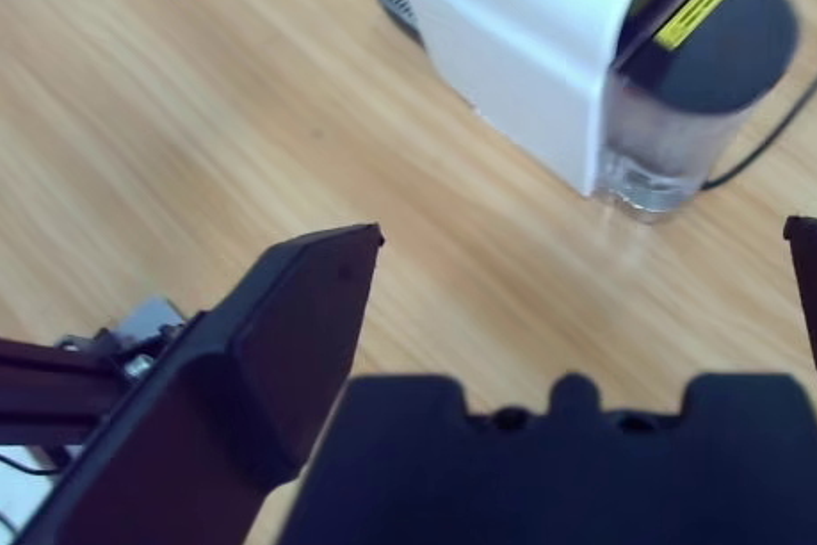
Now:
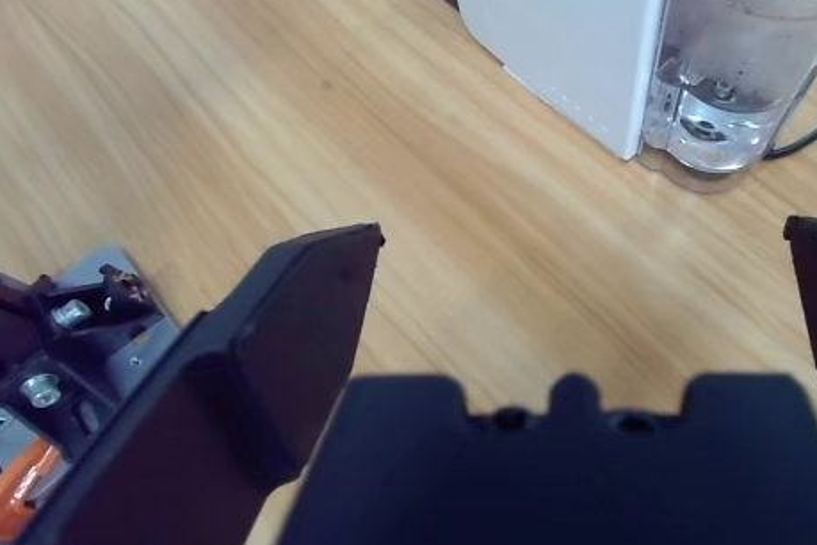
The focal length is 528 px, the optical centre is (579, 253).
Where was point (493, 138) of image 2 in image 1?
[471, 179]
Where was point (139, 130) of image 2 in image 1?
[156, 187]
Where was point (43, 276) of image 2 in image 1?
[103, 330]
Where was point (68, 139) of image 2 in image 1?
[92, 198]
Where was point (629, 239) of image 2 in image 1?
[589, 267]
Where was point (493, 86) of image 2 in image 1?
[467, 128]
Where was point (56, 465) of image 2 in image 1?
hidden
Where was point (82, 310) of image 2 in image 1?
[150, 363]
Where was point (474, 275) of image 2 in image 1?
[464, 305]
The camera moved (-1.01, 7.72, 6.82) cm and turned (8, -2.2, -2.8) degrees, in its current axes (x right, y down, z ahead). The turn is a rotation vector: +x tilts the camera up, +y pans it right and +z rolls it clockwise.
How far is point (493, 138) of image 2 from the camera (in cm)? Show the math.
Same point in image 1: (471, 179)
Lens distortion: small
With the camera's turn undone = (471, 179) rotated by (-8, 2.2, 2.8) degrees = (495, 249)
Disparity in y = 249 - 138 = 111 px
Pixels from centre = 249 - 253 = -4 px
Depth = (focal length * move down - pixels from centre * move ahead) / disparity = (528 * 7.72 - (-4) * 6.82) / 111 = (4076.16 - (-27.28)) / 111 = 4103.44 / 111 = 37.0 cm
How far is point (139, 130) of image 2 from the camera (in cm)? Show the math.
Same point in image 1: (156, 187)
Lens distortion: small
With the camera's turn undone = (156, 187) rotated by (-8, 2.2, 2.8) degrees = (194, 243)
Disparity in y = 243 - 130 = 113 px
Pixels from centre = 243 - 253 = -10 px
Depth = (focal length * move down - pixels from centre * move ahead) / disparity = (528 * 7.72 - (-10) * 6.82) / 113 = (4076.16 - (-68.2)) / 113 = 4144.36 / 113 = 36.7 cm
